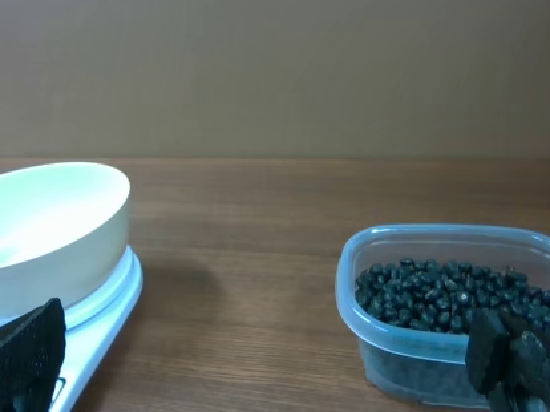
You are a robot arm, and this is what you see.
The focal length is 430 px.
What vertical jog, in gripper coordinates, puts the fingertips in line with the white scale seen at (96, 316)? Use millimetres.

down by 168 mm

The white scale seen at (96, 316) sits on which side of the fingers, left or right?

left

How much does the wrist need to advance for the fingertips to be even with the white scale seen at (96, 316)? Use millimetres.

about 182 mm

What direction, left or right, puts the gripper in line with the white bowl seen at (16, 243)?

left

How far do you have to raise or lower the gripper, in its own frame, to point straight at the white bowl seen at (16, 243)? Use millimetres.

down by 152 mm

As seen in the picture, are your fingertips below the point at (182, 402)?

no

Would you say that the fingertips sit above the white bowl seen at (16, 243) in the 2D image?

no

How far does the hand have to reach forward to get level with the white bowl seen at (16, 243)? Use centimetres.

about 25.7 cm

